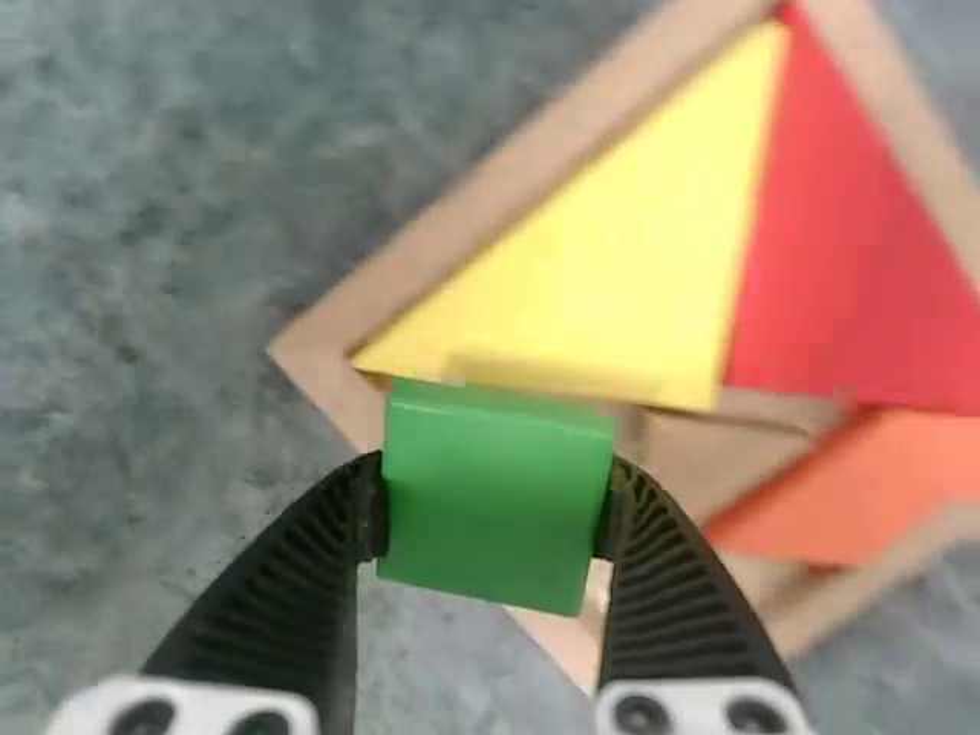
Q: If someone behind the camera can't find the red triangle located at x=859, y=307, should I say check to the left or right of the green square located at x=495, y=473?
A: Right
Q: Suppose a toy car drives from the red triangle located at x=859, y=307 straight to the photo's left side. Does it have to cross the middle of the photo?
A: Yes
